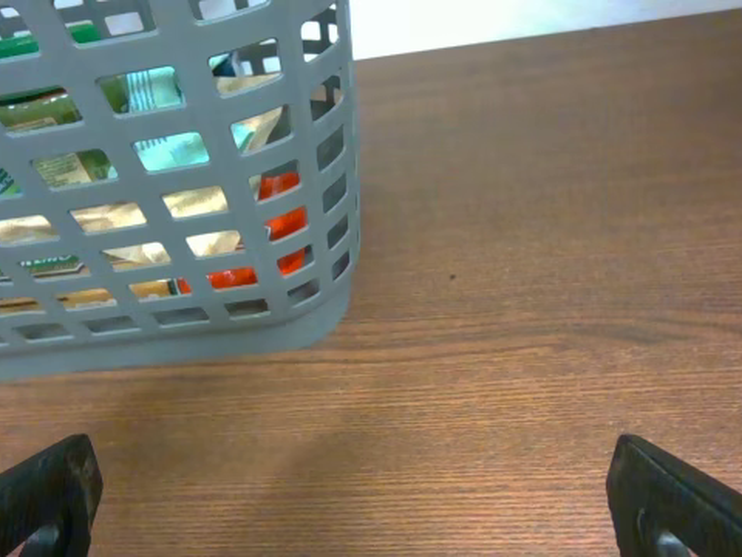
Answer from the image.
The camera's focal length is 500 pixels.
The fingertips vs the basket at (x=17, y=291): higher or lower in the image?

In the image, the fingertips appear lower than the basket at (x=17, y=291).

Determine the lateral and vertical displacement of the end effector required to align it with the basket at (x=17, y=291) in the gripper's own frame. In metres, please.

It's 0.15 m to the left and 0.03 m down.

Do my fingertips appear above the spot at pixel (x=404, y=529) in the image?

Yes.

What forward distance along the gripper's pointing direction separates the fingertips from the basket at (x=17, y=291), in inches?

About 5 in, forward only.

